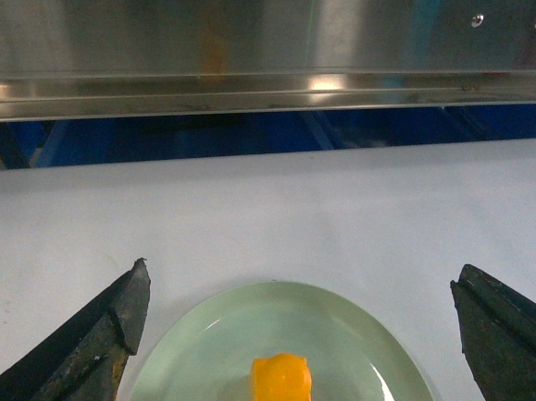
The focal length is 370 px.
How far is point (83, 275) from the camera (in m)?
0.276
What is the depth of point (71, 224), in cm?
30.6
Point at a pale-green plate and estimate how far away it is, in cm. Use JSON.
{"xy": [194, 341], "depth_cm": 24.5}
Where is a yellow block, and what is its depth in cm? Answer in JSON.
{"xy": [281, 384], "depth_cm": 18.8}
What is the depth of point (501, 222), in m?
0.363
